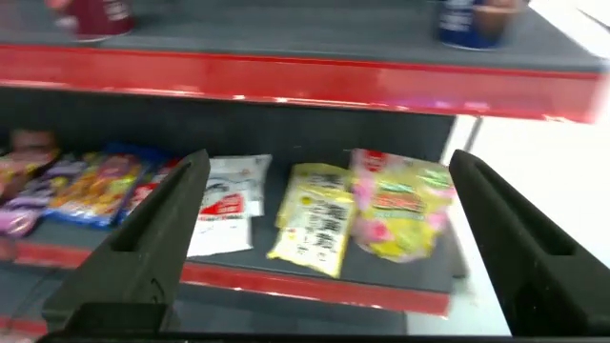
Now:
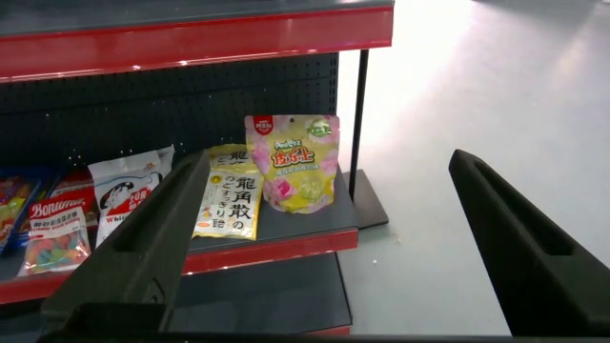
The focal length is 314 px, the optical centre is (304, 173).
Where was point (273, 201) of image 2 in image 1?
[362, 240]
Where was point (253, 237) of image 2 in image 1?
[335, 274]
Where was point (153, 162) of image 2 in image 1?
[250, 169]
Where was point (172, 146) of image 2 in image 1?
[270, 155]
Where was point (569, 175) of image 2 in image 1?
out of view
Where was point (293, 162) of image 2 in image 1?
[396, 207]
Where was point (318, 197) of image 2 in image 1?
[414, 250]
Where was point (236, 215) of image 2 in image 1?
[321, 246]
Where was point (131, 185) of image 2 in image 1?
[226, 188]
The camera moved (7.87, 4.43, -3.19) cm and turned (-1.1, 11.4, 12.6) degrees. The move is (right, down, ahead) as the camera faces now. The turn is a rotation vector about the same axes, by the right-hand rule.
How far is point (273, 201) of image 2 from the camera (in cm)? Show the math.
Match in image 1: (362, 240)
Lens distortion: small
With the camera's turn undone = (362, 240) rotated by (1.1, -11.4, -12.6) degrees = (311, 225)
Shift in x = 311 - 273 = 38 px
Pixels from centre = 311 - 304 = 7 px
Depth = (focal length · move right - pixels from centre · move ahead) / shift = (314 · 7.87 - 7 · (-3.19)) / 38 = (2471.18 - (-22.33)) / 38 = 2493.51 / 38 = 65.6 cm
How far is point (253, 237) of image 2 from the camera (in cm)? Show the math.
Match in image 1: (335, 274)
Lens distortion: small
With the camera's turn undone = (335, 274) rotated by (1.1, -11.4, -12.6) degrees = (293, 265)
Shift in x = 293 - 253 = 40 px
Pixels from centre = 293 - 304 = -11 px
Depth = (focal length · move right - pixels from centre · move ahead) / shift = (314 · 7.87 - (-11) · (-3.19)) / 40 = (2471.18 - 35.09) / 40 = 2436.09 / 40 = 60.9 cm
